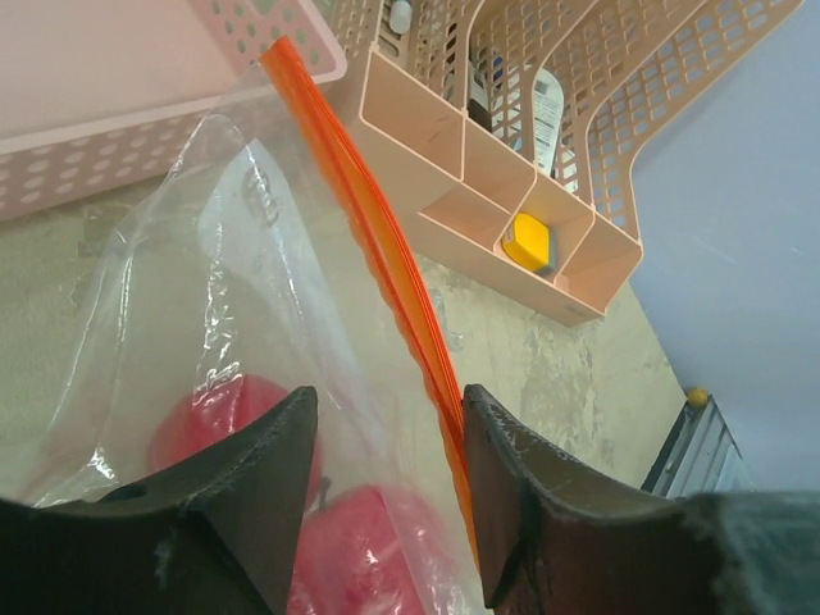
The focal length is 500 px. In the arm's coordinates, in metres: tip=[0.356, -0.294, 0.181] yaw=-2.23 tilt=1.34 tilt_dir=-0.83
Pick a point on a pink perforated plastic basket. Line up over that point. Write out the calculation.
Pink perforated plastic basket: pixel (109, 92)
Going straight down, the gripper lands at: (212, 464)
Offset right in the picture ~ -0.099 m
Offset up in the picture ~ 0.198 m
Picture right, in the arm's axes = (cos(yaw), sin(yaw)) = (cos(-2.23), sin(-2.23)) = (-0.612, -0.790)
Picture up, in the arm's axes = (-sin(yaw), cos(yaw)) = (0.790, -0.612)
Move = offset right * picture right + offset up * picture up = -0.099 * (-0.612, -0.790) + 0.198 * (0.790, -0.612) = (0.217, -0.043) m
Goal = tip + move = (0.356, -0.294) + (0.217, -0.043) = (0.573, -0.337) m
Length of the move = sqrt(0.217**2 + (-0.043)**2) = 0.221 m
Lined up already (within 0.02 m)? 0.221 >= 0.02, so no
